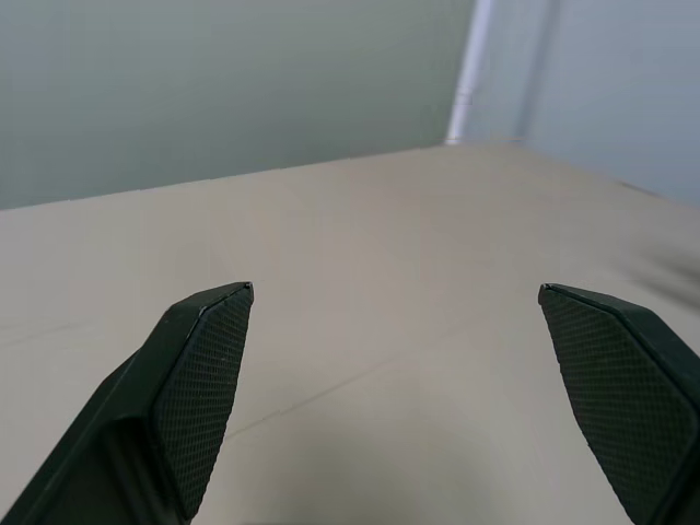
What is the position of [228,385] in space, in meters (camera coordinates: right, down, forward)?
(-0.024, 0.024, 0.085)

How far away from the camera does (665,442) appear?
0.202 feet

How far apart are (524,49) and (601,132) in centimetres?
24.6

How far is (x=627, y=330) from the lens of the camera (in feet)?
0.232

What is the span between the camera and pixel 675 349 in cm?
6.6

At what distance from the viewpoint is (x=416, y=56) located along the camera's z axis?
2.960 feet

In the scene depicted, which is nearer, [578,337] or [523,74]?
[578,337]

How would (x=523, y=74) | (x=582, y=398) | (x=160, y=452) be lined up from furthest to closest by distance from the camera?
(x=523, y=74), (x=582, y=398), (x=160, y=452)

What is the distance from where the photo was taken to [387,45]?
858 mm

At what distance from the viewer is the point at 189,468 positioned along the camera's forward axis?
0.222 ft

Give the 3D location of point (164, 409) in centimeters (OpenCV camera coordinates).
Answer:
(-2.6, 2.1, 6.0)

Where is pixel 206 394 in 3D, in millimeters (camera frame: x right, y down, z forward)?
(-24, 22, 73)

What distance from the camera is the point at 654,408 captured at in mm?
64

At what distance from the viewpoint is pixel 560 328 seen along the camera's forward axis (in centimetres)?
9.3

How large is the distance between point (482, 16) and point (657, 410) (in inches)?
42.20

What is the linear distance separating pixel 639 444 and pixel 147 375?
7.6 centimetres

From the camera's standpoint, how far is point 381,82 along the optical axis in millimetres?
884

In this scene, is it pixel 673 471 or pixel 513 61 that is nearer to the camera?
pixel 673 471

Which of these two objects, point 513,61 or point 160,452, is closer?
point 160,452

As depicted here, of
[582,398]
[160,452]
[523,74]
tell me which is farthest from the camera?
[523,74]

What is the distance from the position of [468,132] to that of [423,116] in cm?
17.8

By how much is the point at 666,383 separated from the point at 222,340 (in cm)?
7.3
